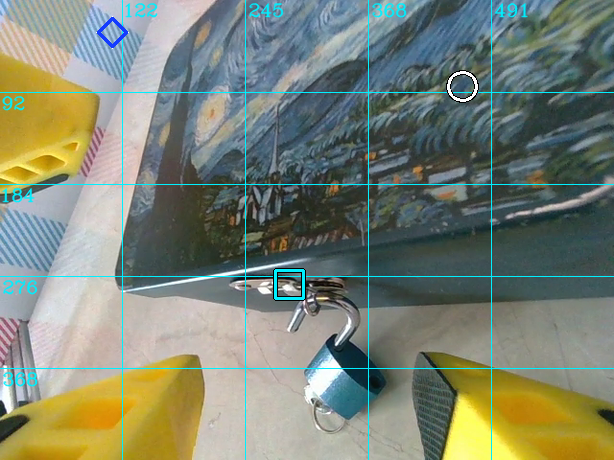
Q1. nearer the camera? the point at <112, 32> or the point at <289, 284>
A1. point at <289, 284>

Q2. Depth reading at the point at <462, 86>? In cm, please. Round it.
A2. 7

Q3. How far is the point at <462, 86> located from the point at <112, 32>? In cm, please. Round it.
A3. 72

